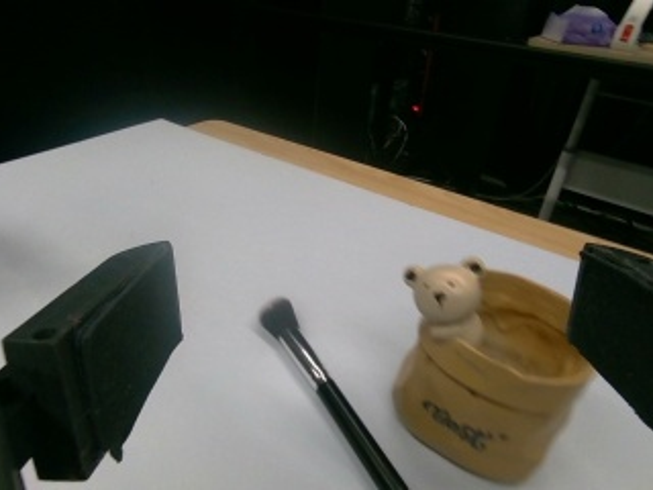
1. If I'm looking through this camera, how far away is the spot at pixel (x=184, y=99)? Tell me briefly.
Roughly 144.5 cm from the viewpoint.
2. Give me the range from the camera to the spot at pixel (x=1, y=131). Tell me briefly.
Roughly 102.7 cm.
3. I need to know which is nearer the camera, the spot at pixel (x=335, y=88) or the spot at pixel (x=529, y=393). Tell me briefly.
The spot at pixel (x=529, y=393) is the nearer one.
4. Distance of the spot at pixel (x=198, y=335) from the lens? Tell me briefly.
Estimated at 29.0 cm.
